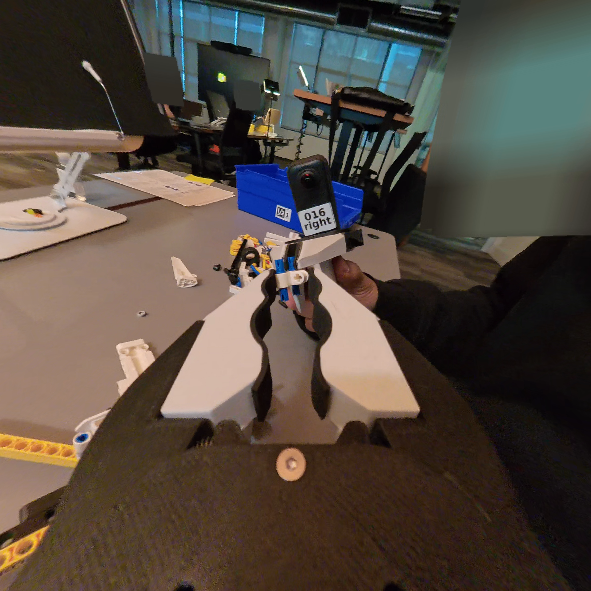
- How far does the point at (23, 389) lie from the point of view of this shot?
- 19 cm
- If I'm looking through this camera, how far away is the point at (147, 121)?
- 44 cm
- Find the depth of the point at (130, 137).
- 41 cm
- What's the distance to the point at (270, 154) from the camera position?
- 450 cm
- How far away from the viewer does the point at (192, 368) sit?
- 8 cm
- I'm trying to tell which is farther from the camera, the point at (440, 440) or the point at (354, 104).
- The point at (354, 104)
- I'd like to know the distance between the point at (440, 440) and the point at (130, 137).
- 55 cm
